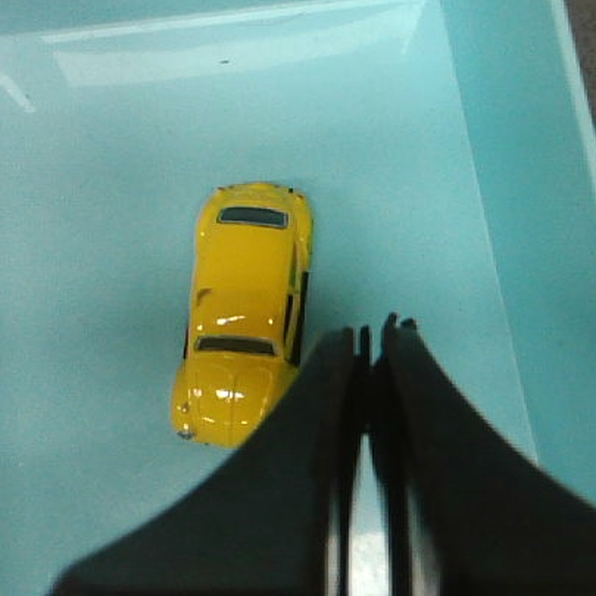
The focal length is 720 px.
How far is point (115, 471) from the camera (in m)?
0.282
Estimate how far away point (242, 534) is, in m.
0.063
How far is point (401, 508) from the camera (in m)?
0.095
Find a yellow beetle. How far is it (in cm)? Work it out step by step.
Pixel: (236, 374)
Endpoints: (225, 444), (264, 182)
Apparent size = sqrt((264 - 225)^2 + (444 - 182)^2) = 265 px
Real size ≈ 10.1 cm
Depth = focal length * real size / apparent size = 720 * 10.1 / 265 = 27.4 cm
